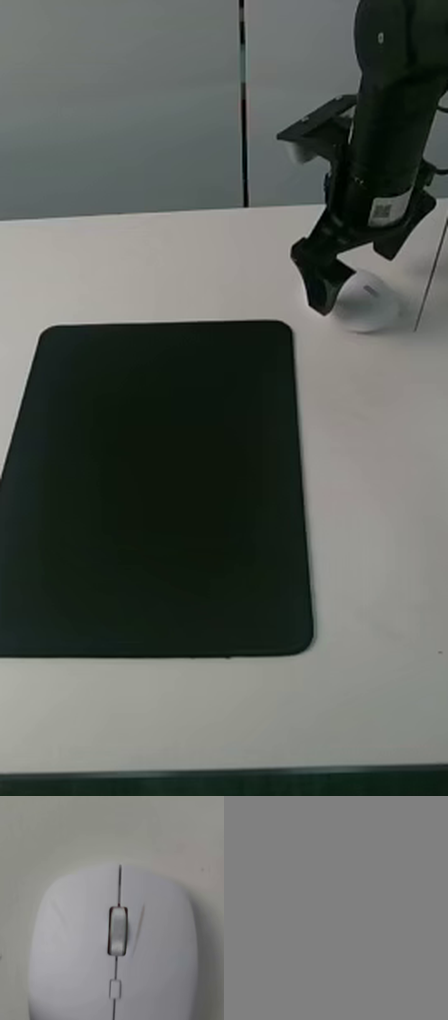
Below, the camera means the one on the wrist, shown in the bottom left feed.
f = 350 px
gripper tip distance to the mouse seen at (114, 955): 0.014 m.
